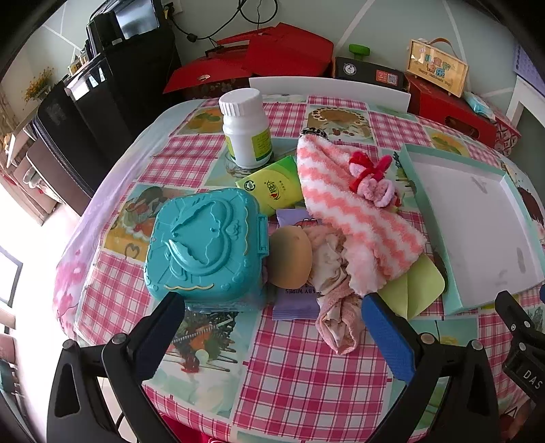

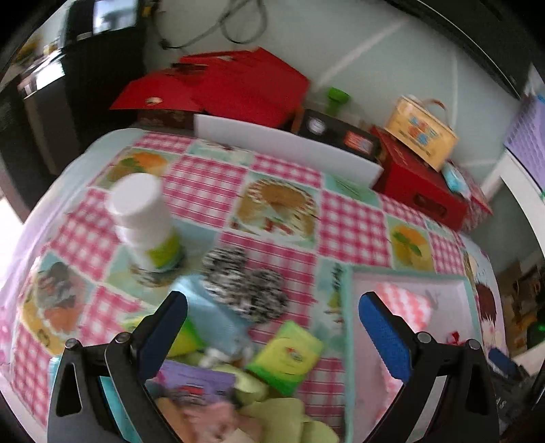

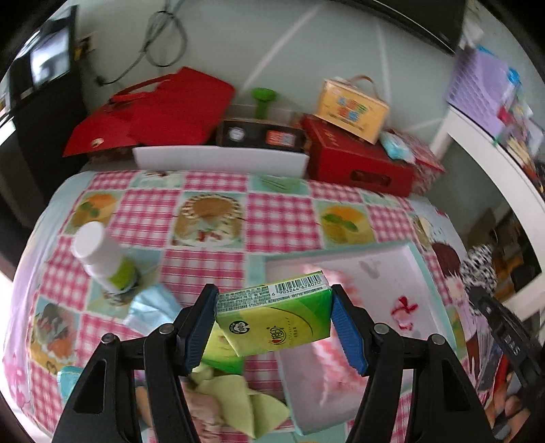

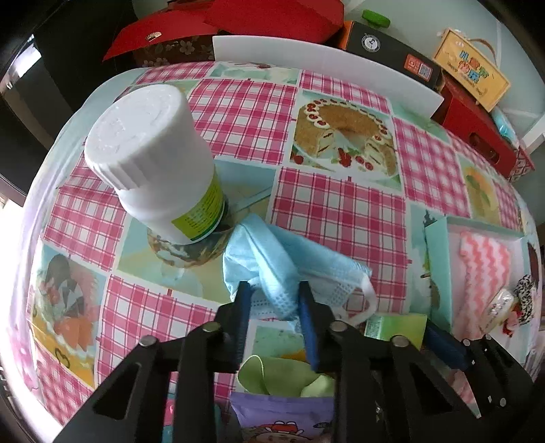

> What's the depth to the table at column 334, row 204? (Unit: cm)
16.6 centimetres
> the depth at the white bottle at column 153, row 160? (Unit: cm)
6.4 centimetres
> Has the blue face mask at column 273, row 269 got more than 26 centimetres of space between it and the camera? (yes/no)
no
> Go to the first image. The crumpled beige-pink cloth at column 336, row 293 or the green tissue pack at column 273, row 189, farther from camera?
the green tissue pack
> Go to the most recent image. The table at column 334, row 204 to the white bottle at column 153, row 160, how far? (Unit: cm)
13.9 centimetres
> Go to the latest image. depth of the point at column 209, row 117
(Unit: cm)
18.6 centimetres
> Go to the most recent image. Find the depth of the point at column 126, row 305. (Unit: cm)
13.0 centimetres
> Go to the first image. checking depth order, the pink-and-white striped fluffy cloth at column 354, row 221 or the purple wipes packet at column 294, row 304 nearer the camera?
the pink-and-white striped fluffy cloth
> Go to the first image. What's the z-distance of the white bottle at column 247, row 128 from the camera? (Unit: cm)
22.0 centimetres
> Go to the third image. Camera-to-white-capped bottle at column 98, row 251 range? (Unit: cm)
16.6 centimetres
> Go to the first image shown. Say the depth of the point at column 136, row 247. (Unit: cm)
22.4 centimetres
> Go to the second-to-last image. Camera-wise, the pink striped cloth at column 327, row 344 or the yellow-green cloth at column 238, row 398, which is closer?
the yellow-green cloth
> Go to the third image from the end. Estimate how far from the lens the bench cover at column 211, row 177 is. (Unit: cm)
30.5 centimetres
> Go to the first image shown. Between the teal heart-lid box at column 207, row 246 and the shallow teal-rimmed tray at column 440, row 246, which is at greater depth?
the shallow teal-rimmed tray
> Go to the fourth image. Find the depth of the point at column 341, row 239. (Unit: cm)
15.6 centimetres
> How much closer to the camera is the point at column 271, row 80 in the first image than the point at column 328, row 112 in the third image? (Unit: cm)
12.0 centimetres
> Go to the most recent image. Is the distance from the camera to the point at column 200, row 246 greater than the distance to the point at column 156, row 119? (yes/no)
yes
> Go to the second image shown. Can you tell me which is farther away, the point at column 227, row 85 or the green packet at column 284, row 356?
the point at column 227, row 85
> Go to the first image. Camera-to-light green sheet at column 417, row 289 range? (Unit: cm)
15.2 centimetres
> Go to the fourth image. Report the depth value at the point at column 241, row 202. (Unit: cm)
16.3 centimetres
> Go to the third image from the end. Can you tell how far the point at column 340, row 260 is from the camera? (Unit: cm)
26.5 centimetres
